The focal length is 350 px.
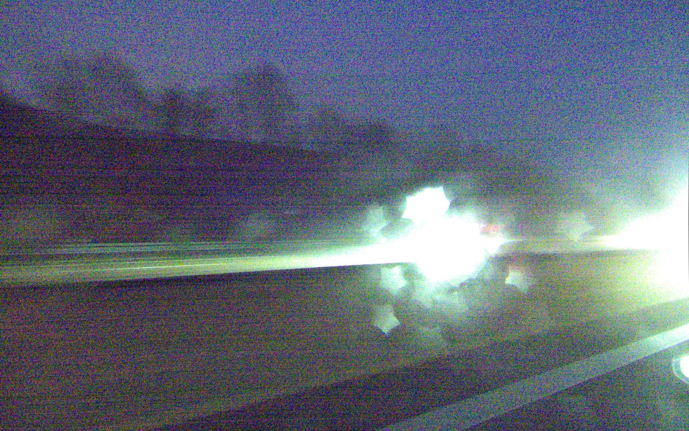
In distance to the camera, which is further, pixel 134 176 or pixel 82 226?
pixel 134 176

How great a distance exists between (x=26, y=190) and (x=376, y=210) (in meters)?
29.0

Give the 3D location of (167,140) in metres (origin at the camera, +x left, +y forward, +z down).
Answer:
(18.81, 37.05, -7.76)

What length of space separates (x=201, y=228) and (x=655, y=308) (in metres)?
27.8

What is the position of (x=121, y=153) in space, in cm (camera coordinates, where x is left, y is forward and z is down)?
(2095, 3285, -580)

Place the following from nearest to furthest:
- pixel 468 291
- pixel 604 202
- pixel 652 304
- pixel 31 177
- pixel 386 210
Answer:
pixel 468 291 → pixel 652 304 → pixel 31 177 → pixel 386 210 → pixel 604 202

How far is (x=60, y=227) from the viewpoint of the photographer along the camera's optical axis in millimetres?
23776

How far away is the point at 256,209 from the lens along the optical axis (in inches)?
1307

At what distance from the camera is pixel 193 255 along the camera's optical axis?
67.4ft

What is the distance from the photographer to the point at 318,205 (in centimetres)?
3743

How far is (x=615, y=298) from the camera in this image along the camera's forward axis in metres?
6.10

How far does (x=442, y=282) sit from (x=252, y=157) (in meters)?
39.9

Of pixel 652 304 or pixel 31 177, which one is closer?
pixel 652 304

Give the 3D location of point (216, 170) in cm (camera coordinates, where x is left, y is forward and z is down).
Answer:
(1352, 3643, -475)

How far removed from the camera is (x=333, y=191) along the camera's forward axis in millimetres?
39686

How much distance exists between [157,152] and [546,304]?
37359 millimetres

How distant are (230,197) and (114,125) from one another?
45.2 feet

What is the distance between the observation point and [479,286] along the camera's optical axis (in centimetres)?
456

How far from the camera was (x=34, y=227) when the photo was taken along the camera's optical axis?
23095mm

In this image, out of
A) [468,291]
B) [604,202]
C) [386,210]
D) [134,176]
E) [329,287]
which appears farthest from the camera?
[604,202]

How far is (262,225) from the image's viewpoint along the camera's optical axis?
31183mm

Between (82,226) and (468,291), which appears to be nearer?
(468,291)

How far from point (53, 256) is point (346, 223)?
2318 cm
